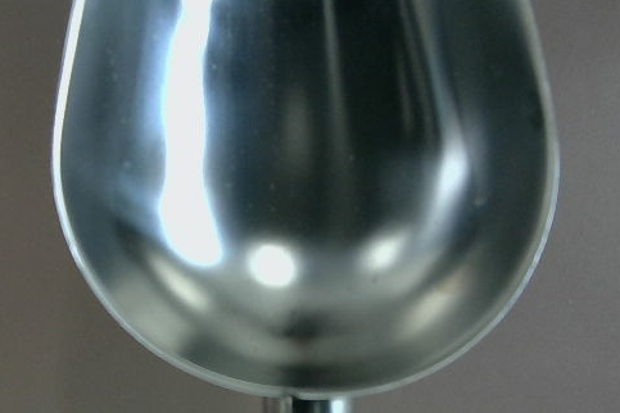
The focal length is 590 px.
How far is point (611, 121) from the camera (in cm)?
30.5
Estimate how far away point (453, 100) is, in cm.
13.9
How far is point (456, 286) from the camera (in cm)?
13.3
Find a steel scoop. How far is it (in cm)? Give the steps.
Position in the image: (304, 158)
Endpoints: (81, 269), (532, 269)
Size in the image = 532 - 81 = 451 px
Real size ≈ 9.9 cm
Depth = focal length * real size / size in the image = 590 * 9.9 / 451 = 13.0 cm
